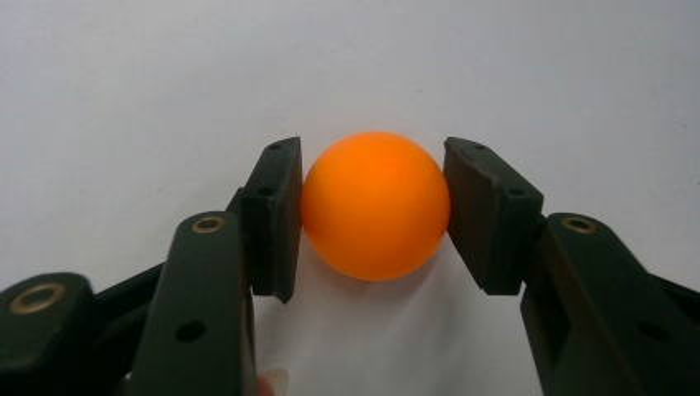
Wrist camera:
what depth is the orange ball seen at (x=375, y=205) at
(in centimeters) Round it. 7cm
the orange ball seen at (x=375, y=205) how wide
(in centimeters) Round it. 3cm
